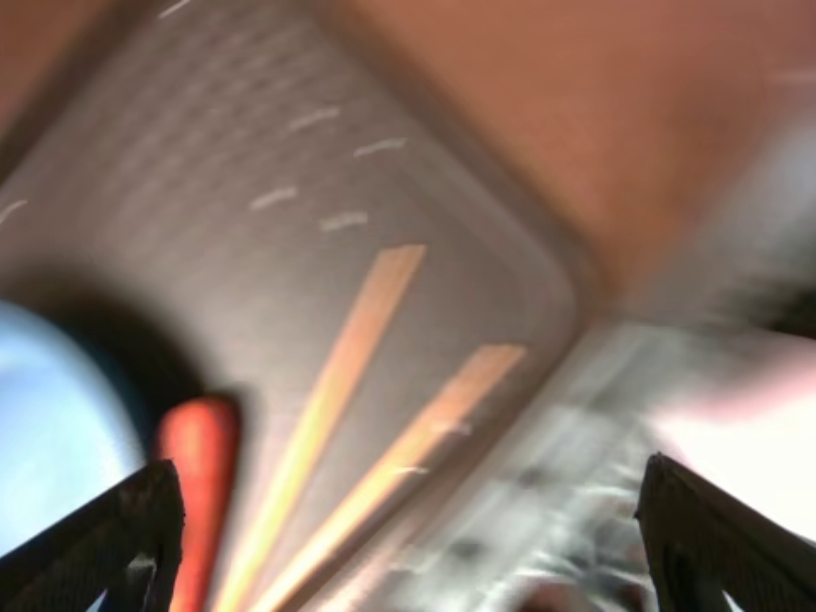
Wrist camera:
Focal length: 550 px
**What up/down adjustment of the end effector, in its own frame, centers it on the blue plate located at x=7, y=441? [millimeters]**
Down: 129 millimeters.

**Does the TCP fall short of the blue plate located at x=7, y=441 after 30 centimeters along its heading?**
No.

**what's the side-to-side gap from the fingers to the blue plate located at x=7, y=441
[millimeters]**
Left: 233 millimeters.

